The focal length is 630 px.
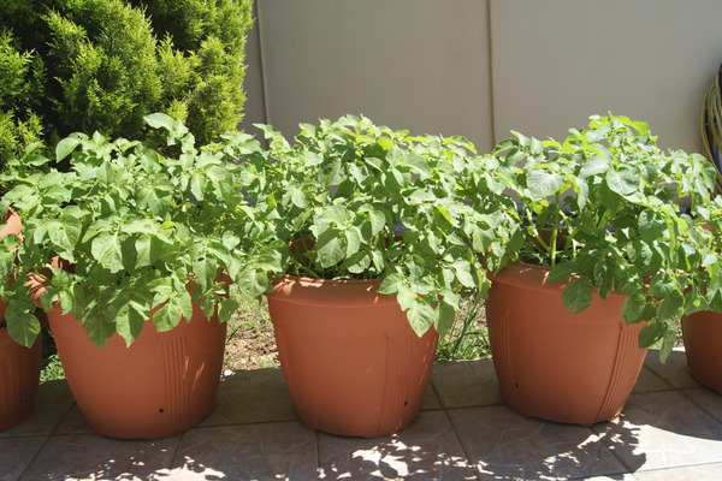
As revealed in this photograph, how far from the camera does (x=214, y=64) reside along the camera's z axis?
3113mm

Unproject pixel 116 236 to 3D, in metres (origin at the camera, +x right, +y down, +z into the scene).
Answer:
(-0.70, -0.01, 1.80)

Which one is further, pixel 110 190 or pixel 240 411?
pixel 240 411

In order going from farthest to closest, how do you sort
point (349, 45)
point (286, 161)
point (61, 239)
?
point (349, 45) → point (286, 161) → point (61, 239)

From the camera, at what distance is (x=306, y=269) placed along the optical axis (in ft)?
7.16

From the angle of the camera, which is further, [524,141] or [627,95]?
[627,95]

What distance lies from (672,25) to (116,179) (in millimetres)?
4362

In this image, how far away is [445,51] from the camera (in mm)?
4551

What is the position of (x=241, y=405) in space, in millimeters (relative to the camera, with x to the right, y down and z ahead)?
(-470, 649, 2480)

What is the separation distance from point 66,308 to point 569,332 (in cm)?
159

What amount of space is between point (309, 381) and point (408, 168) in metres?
0.81

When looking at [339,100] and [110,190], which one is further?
[339,100]

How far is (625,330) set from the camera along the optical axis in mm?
2133

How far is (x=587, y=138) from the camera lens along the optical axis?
2045mm

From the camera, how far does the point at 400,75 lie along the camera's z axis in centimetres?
457

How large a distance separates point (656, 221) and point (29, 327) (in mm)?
1895

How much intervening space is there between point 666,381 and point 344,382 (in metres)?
1.41

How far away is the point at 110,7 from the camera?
260cm

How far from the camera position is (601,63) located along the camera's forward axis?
467cm

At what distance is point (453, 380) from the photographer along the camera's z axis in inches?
105

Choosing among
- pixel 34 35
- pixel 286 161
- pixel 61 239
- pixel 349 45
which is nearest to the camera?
pixel 61 239

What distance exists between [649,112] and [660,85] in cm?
21

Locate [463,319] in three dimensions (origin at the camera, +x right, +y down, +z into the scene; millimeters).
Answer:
(555, 425, 3408)
